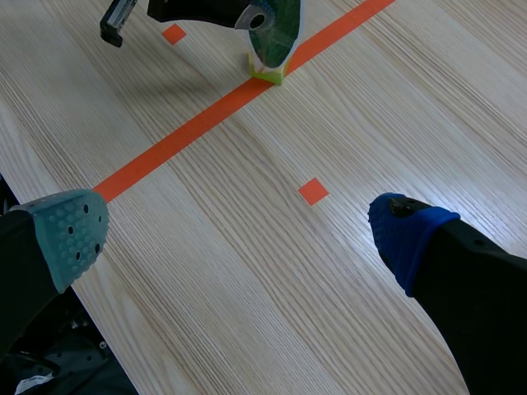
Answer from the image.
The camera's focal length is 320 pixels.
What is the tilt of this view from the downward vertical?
15°
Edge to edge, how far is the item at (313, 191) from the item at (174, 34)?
199 mm
